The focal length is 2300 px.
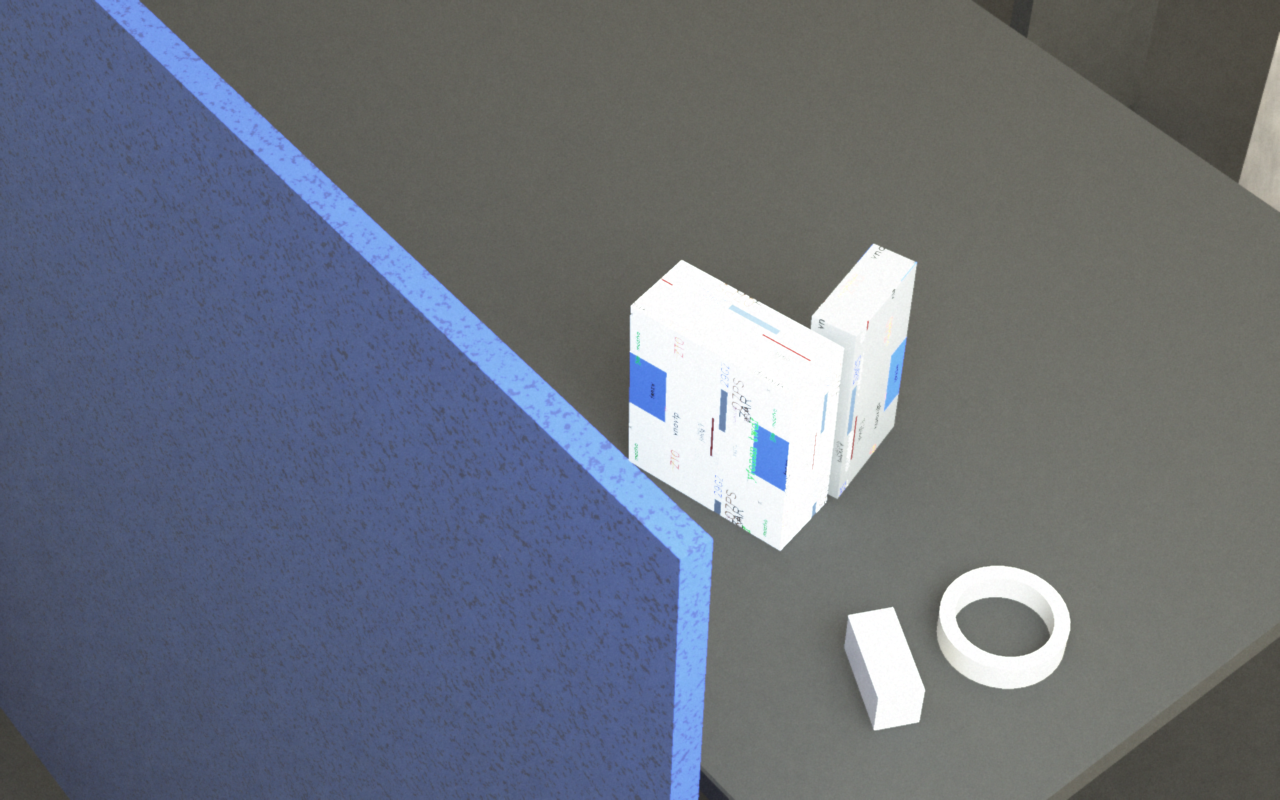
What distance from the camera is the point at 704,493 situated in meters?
1.833

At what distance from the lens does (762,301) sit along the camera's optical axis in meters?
2.003

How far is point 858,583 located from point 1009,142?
55.4cm

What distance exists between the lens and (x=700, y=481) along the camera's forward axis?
1826mm

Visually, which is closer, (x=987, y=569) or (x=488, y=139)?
(x=987, y=569)

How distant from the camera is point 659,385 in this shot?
178.3cm

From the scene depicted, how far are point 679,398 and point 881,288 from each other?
177 millimetres

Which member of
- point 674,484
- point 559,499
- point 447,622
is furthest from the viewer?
point 674,484

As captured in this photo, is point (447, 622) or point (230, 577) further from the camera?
point (230, 577)

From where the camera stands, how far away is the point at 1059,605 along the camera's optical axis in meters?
1.750

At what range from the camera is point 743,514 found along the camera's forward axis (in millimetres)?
1815

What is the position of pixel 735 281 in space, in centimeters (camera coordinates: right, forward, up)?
(8.4, 202.0, 10.4)

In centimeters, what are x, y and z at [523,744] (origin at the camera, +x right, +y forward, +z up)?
(-6.9, 136.5, -20.5)

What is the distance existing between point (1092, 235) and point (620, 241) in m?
0.425

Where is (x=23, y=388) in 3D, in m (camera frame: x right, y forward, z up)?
(-0.524, 1.950, 0.010)

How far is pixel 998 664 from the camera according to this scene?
1.712 meters

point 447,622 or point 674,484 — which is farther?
point 674,484

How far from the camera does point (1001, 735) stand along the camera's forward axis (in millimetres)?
1697

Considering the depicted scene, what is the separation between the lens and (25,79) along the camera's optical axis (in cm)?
153.4

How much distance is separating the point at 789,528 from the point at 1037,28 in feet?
5.562

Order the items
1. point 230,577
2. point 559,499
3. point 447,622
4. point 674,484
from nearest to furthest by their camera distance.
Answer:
point 559,499
point 447,622
point 230,577
point 674,484

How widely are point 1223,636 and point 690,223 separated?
0.610m

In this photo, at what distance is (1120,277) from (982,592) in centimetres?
39.3
